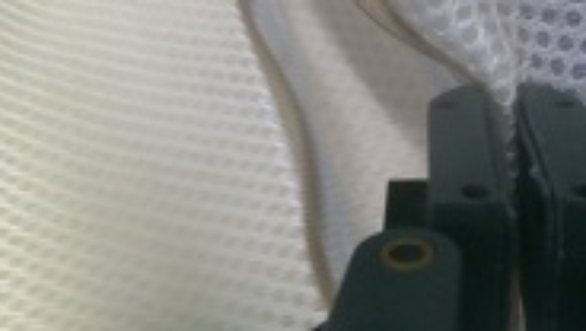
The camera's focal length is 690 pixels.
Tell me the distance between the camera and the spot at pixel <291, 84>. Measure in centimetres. Around 13.8 cm.
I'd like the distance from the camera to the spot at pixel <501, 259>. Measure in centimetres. Around 7.4 cm.
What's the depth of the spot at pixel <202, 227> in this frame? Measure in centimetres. Around 13.6 cm.
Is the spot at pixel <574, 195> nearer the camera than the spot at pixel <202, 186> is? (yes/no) Yes.
